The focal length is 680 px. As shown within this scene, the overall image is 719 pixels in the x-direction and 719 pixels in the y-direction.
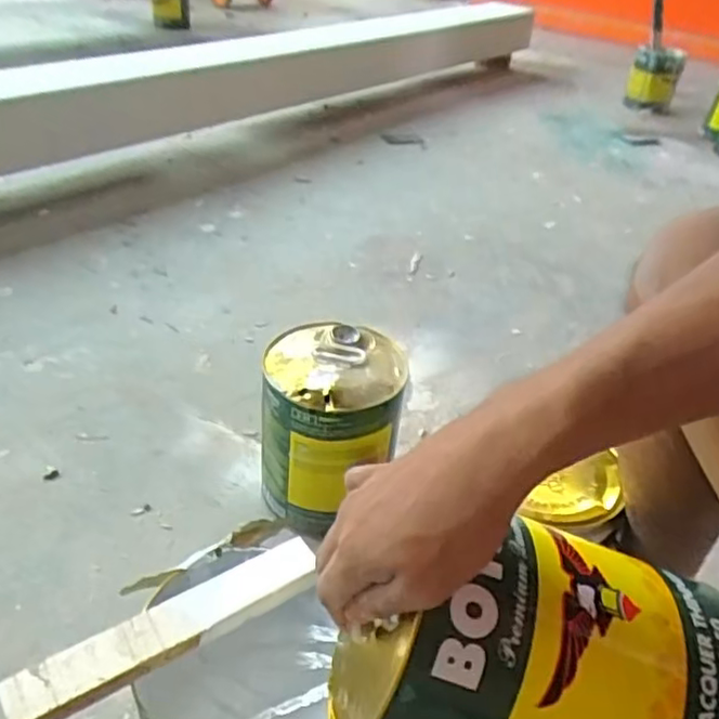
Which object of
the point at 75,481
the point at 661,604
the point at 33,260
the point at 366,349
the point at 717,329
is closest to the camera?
the point at 717,329

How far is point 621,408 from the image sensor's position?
0.318 m

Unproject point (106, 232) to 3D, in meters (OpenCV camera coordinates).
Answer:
(-0.564, -0.284, 1.507)

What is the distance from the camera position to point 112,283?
128.3cm

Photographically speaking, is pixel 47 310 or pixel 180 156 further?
pixel 180 156

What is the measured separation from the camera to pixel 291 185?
69.18 inches

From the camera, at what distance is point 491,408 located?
334 mm

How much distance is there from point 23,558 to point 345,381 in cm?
41.8

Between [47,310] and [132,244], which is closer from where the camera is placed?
[47,310]

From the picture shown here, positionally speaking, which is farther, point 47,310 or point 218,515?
point 47,310

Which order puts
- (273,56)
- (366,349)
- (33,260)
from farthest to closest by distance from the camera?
(273,56) → (33,260) → (366,349)

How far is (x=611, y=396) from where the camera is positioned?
0.317 m

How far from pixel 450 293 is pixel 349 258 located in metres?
0.243

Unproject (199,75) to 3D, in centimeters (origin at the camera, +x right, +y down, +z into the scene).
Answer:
(-48.5, -86.4, 205.3)

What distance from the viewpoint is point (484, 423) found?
1.080 ft

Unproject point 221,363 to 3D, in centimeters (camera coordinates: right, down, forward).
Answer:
(-22.4, 0.6, 109.8)

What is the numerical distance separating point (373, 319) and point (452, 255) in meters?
0.282

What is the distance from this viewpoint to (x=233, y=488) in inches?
34.64

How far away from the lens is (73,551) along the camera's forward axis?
30.63 inches

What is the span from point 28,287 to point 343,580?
1.081 metres

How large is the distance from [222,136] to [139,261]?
72.6 centimetres

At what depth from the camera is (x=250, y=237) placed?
1517mm
